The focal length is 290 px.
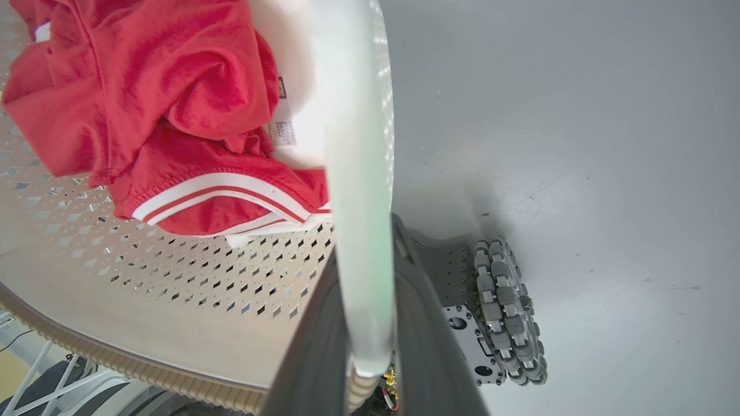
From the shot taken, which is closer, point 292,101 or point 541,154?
point 292,101

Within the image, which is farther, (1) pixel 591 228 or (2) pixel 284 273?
(1) pixel 591 228

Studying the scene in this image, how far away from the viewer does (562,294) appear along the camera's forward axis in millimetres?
491

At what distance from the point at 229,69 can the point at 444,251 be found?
0.400 metres

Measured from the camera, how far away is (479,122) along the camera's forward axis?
40.1 cm

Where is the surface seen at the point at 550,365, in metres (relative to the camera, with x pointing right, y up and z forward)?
(0.378, -0.331, 0.572)

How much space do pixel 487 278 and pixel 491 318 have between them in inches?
1.91

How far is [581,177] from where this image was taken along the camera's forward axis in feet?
1.306

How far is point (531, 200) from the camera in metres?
0.433

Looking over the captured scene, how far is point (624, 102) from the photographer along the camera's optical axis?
13.49 inches

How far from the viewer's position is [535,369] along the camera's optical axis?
1.101 ft

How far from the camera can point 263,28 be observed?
0.215 metres

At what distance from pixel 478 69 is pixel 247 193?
330 millimetres

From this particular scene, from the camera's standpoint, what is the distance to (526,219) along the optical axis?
17.63 inches

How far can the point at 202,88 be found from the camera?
0.185 metres

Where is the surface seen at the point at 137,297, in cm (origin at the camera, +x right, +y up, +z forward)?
(-16.9, -6.8, 20.4)

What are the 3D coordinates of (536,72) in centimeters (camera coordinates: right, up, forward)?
(21.5, 16.9, 35.5)

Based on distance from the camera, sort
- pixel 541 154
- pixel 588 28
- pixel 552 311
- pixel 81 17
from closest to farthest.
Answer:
pixel 81 17 < pixel 588 28 < pixel 541 154 < pixel 552 311

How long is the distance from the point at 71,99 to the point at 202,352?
0.664 ft

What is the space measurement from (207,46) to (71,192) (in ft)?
0.644

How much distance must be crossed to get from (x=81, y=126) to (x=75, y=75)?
0.036 metres

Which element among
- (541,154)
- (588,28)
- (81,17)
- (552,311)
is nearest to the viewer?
(81,17)

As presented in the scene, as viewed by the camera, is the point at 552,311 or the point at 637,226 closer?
the point at 637,226
